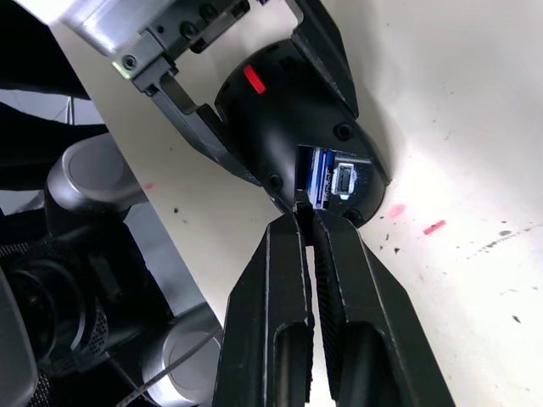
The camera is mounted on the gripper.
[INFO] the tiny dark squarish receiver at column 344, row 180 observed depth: 16 centimetres.
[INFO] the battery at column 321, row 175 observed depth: 16 centimetres.
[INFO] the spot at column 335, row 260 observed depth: 7 centimetres.
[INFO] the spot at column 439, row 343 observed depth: 17 centimetres.
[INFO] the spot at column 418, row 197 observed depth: 17 centimetres.
